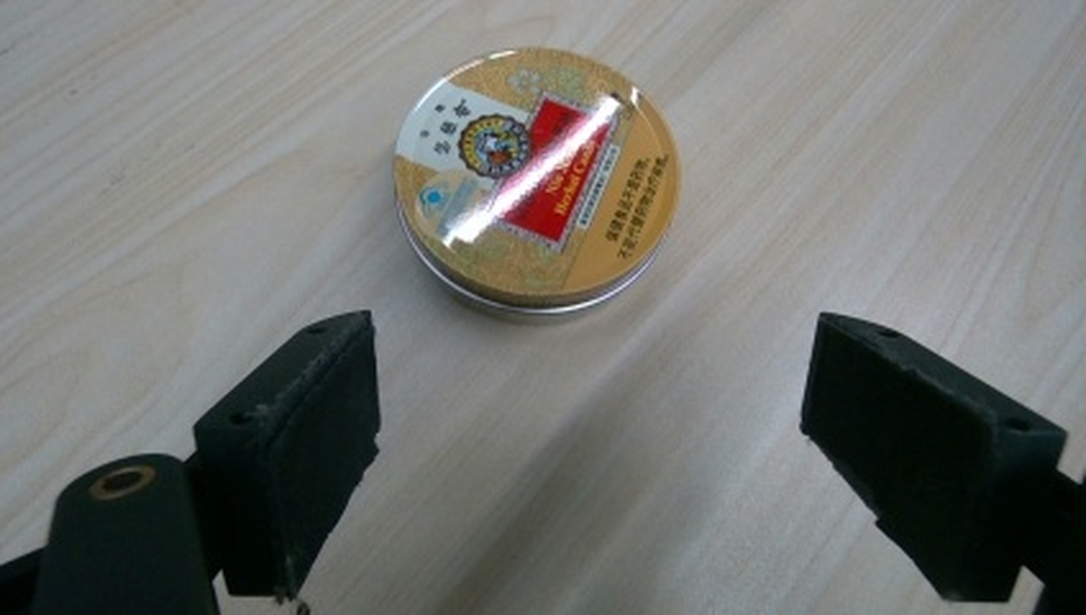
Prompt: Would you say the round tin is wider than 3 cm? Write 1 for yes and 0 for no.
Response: 1

